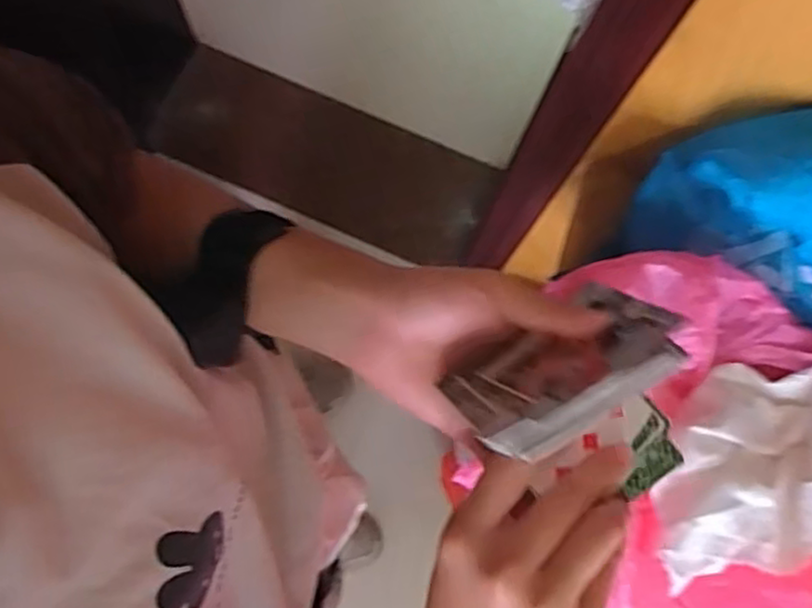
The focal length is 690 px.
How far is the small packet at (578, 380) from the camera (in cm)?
30.3
